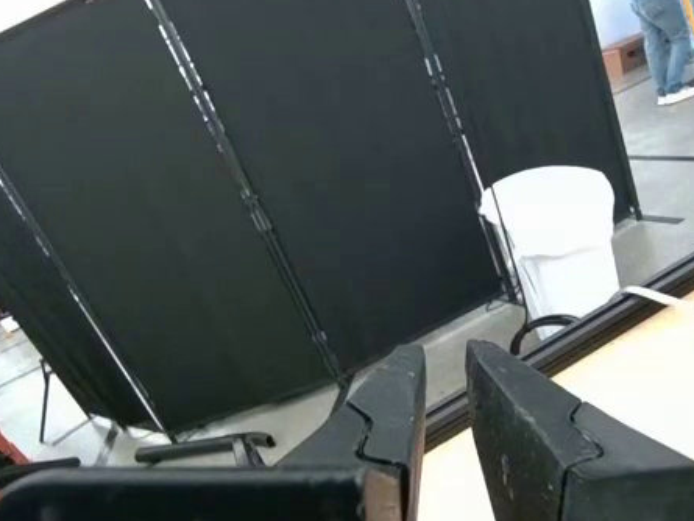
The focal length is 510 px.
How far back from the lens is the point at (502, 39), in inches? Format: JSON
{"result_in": 71.7}
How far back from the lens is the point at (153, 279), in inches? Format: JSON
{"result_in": 76.4}
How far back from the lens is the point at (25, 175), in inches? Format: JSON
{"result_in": 72.3}
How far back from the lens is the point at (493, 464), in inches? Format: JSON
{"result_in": 3.4}
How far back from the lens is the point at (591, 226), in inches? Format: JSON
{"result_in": 55.7}
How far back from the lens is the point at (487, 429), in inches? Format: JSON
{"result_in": 3.5}
